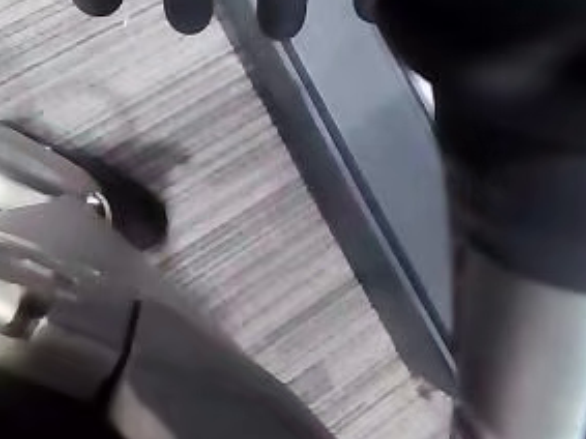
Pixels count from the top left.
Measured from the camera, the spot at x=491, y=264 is 86 millimeters away.
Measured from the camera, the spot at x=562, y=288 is 82 millimeters away.
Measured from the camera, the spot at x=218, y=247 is 602 millimeters away.
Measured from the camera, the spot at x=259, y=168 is 609 millimeters away.
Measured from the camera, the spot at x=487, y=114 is 71 millimeters away.
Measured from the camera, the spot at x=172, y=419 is 118 millimeters away.
